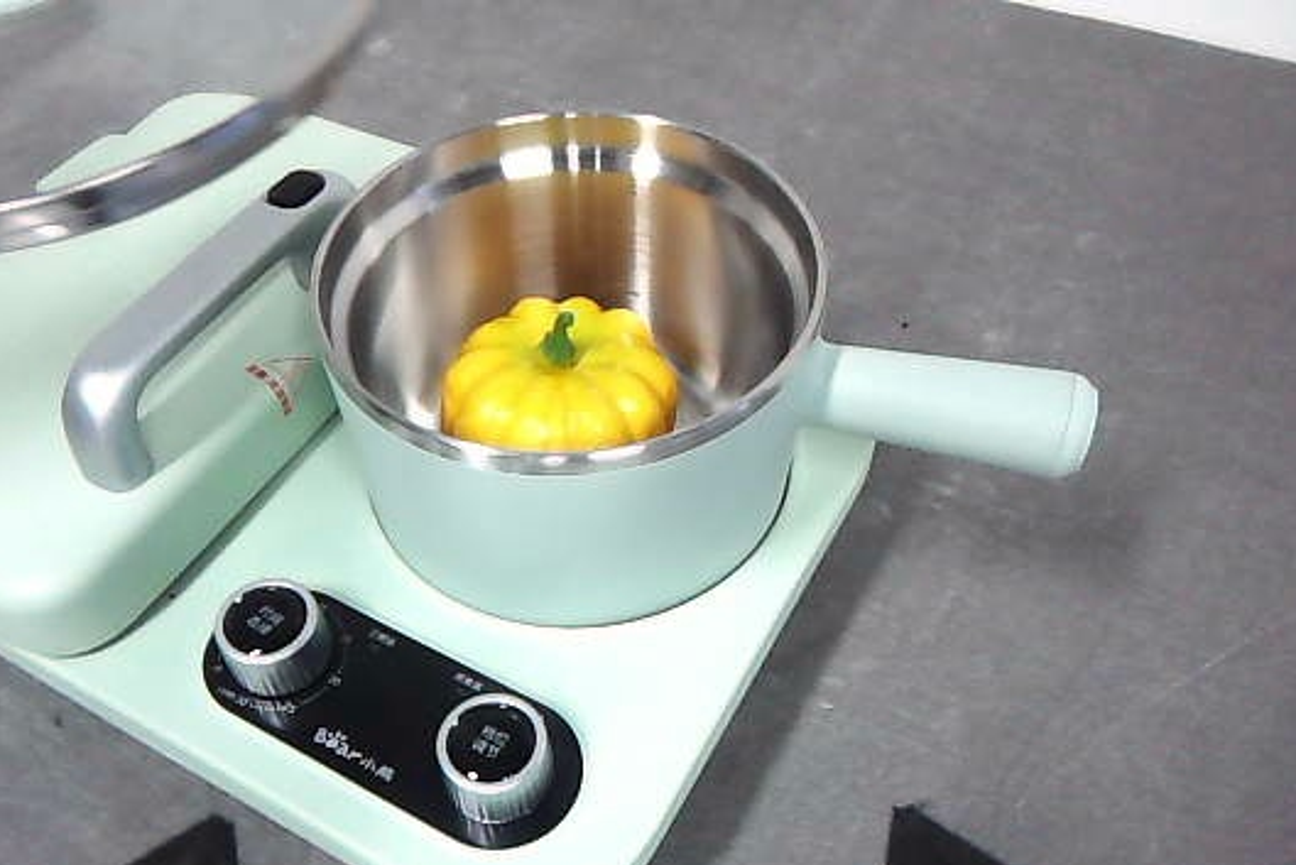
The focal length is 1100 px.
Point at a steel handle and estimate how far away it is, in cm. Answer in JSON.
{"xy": [285, 221], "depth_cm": 38.0}
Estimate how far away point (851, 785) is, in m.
0.39
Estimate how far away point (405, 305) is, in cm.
37.8
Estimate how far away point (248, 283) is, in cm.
37.2
